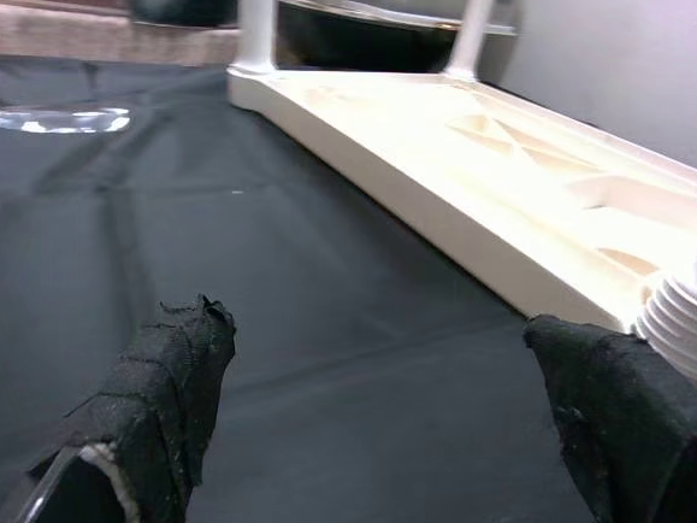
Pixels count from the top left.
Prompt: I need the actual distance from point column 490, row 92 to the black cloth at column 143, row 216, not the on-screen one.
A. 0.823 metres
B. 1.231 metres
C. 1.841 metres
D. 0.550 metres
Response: D. 0.550 metres

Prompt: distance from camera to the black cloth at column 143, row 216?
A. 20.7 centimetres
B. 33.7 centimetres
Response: B. 33.7 centimetres

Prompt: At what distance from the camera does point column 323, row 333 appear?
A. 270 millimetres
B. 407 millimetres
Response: A. 270 millimetres

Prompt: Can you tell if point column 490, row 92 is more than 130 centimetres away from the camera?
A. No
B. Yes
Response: A. No

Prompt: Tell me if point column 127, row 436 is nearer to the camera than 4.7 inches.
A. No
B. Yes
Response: B. Yes

